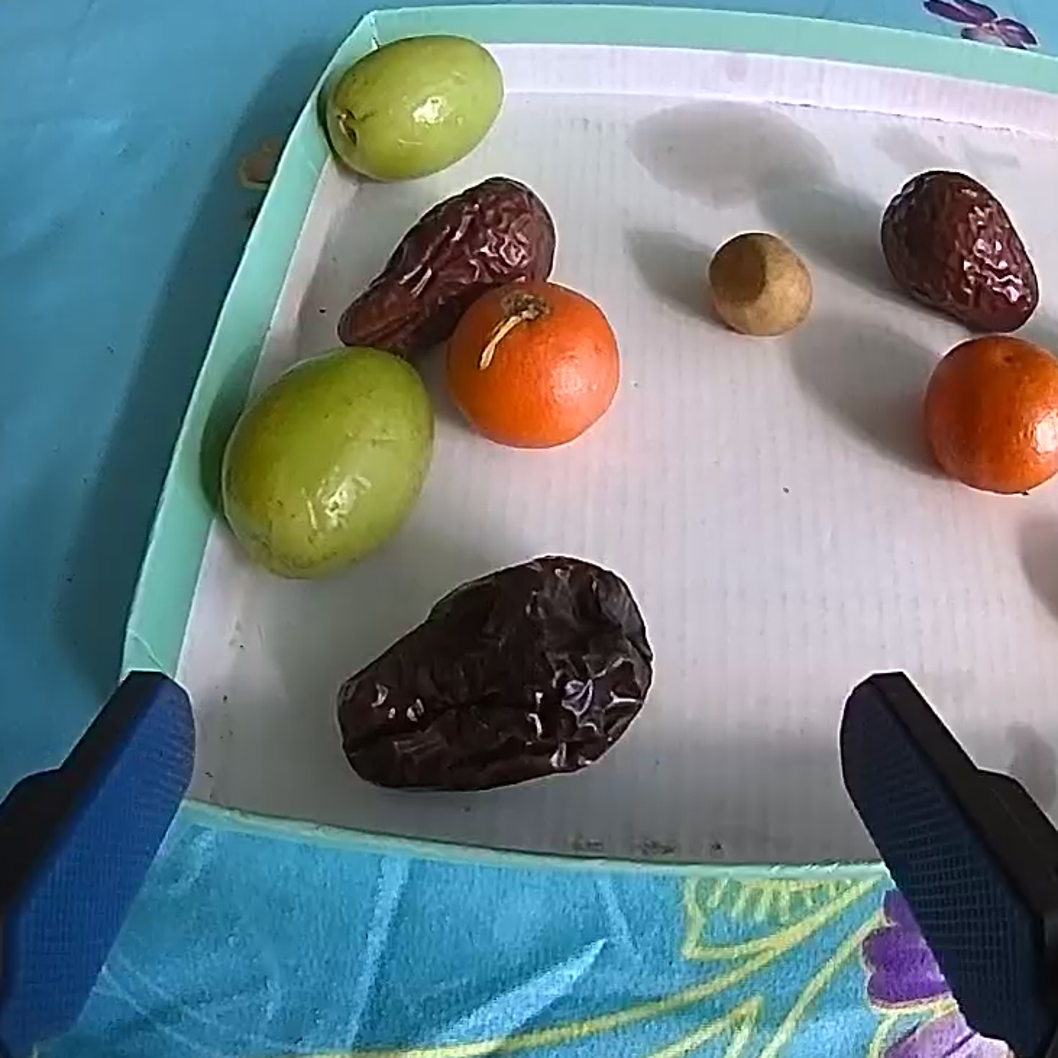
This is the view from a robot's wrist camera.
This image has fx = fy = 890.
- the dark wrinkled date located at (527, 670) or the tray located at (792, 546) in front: the dark wrinkled date
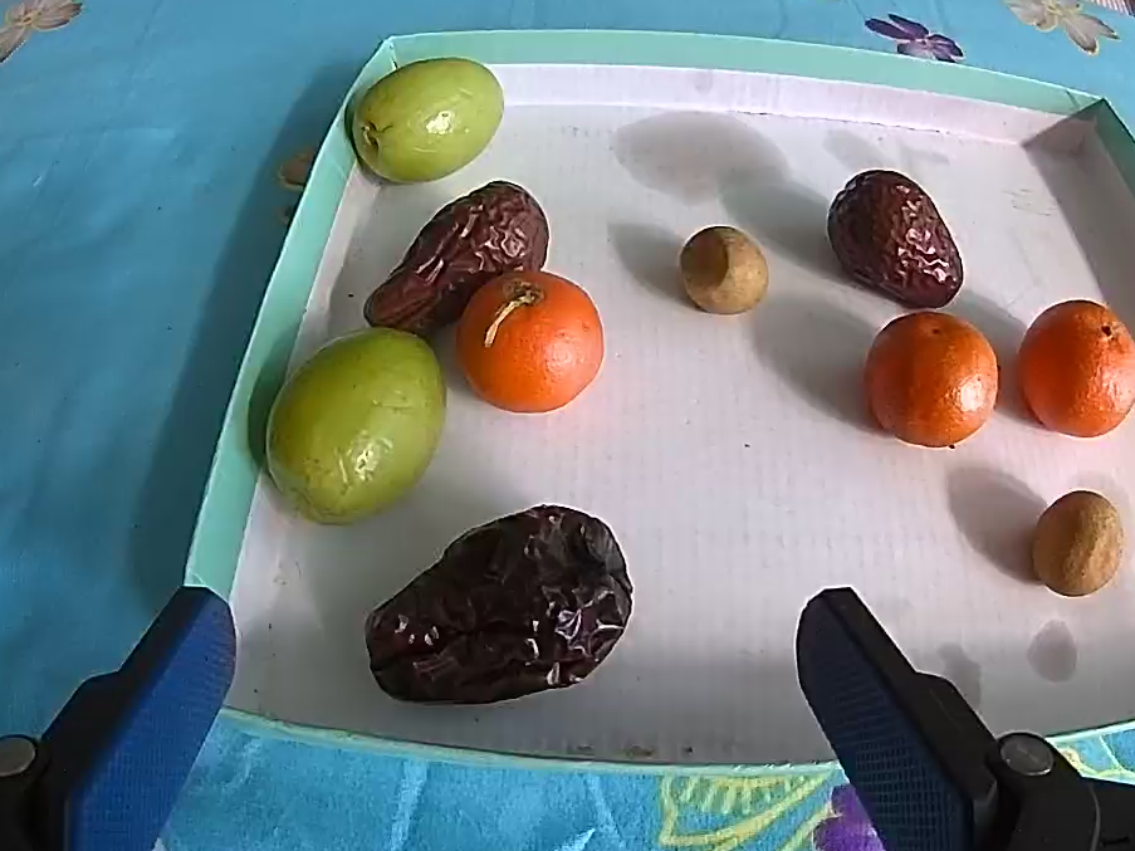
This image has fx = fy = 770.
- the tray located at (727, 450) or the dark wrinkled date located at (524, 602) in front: the dark wrinkled date
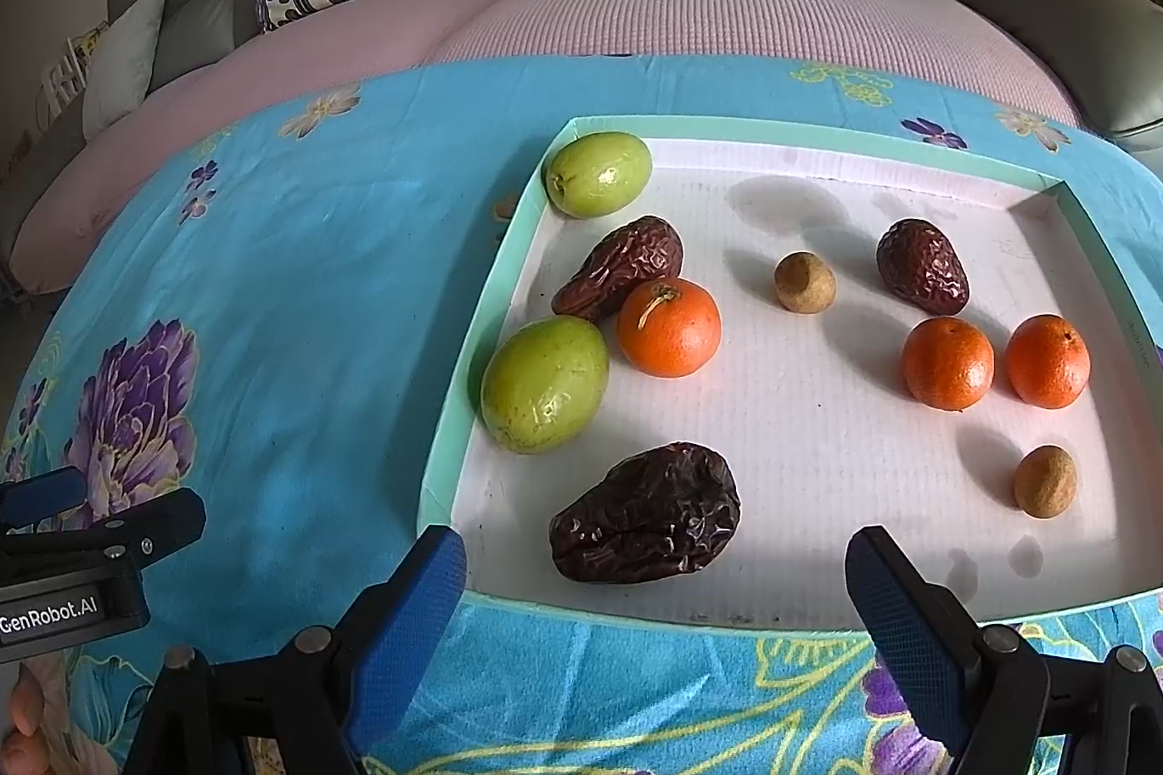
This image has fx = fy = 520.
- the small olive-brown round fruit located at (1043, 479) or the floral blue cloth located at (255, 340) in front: the small olive-brown round fruit
